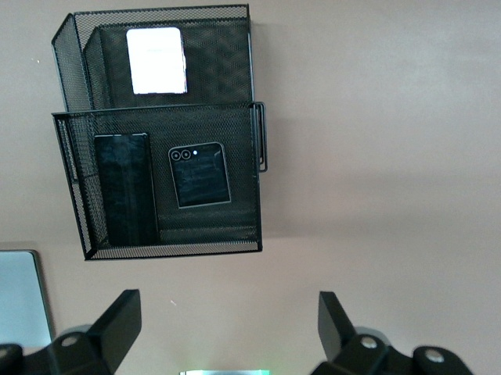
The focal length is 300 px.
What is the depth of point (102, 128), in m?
0.39
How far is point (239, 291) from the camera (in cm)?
59.5
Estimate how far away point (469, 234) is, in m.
0.57
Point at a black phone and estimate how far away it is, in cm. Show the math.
Position in the image: (122, 154)
Opposite edges: (121, 134), (132, 245)
Span in pixels = sqrt((132 - 121)^2 + (245 - 134)^2) = 112 px
Physical span: about 15.4 cm
Distance from the camera = focal length * physical span / span in pixels = 300 * 15.4 / 112 = 41.2 cm
